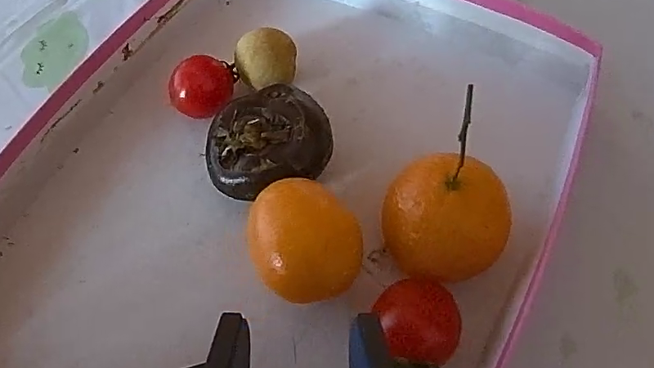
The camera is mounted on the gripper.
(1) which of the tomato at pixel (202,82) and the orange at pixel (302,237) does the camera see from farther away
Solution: the tomato
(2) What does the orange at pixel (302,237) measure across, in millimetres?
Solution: 34 millimetres
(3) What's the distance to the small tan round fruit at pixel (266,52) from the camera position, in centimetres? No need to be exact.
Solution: 19 centimetres
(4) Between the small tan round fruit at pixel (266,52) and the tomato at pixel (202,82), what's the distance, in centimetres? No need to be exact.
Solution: 3 centimetres
